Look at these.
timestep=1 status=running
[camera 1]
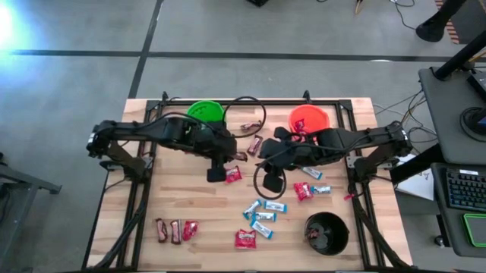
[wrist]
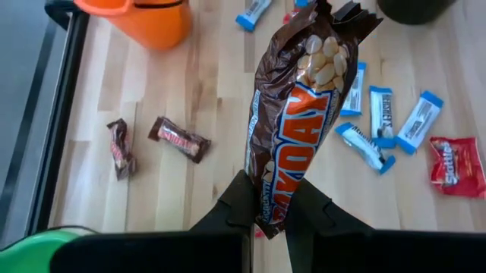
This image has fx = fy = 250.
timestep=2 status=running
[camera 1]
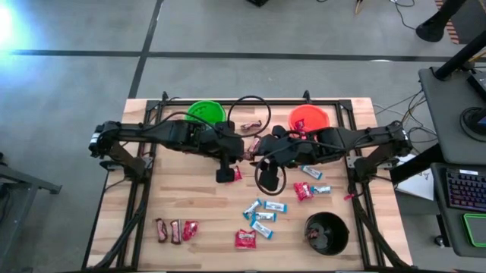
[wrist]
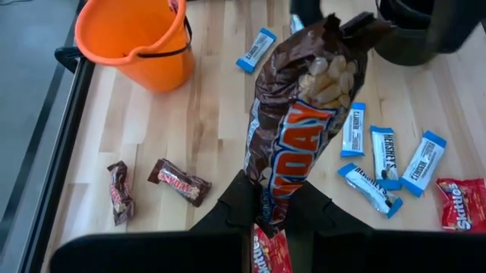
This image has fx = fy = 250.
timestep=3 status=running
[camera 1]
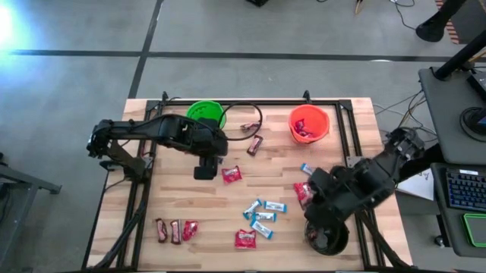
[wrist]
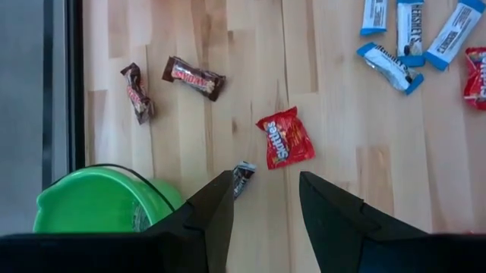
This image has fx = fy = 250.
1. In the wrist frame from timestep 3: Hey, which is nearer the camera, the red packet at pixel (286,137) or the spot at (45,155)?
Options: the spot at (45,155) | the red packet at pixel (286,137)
the red packet at pixel (286,137)
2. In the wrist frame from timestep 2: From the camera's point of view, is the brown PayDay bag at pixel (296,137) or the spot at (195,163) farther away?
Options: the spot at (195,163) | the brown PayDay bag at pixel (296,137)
the spot at (195,163)
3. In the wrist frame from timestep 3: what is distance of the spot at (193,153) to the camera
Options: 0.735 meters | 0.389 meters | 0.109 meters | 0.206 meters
0.389 meters
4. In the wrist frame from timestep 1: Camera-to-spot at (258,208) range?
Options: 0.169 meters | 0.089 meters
0.089 meters
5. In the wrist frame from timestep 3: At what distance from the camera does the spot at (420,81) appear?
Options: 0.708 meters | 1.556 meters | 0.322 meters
0.322 meters
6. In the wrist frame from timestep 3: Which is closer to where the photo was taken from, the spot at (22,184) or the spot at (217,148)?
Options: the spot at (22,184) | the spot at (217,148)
the spot at (217,148)
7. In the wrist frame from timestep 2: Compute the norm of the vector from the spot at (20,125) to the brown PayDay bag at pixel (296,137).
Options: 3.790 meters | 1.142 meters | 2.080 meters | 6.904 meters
2.080 meters
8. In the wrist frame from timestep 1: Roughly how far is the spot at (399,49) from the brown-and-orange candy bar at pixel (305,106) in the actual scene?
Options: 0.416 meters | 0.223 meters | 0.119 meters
0.416 meters
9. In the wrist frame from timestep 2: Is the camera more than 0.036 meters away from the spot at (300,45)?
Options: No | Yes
Yes
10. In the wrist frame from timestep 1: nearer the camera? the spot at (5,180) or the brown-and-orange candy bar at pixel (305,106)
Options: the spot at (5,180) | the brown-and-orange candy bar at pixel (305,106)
the brown-and-orange candy bar at pixel (305,106)
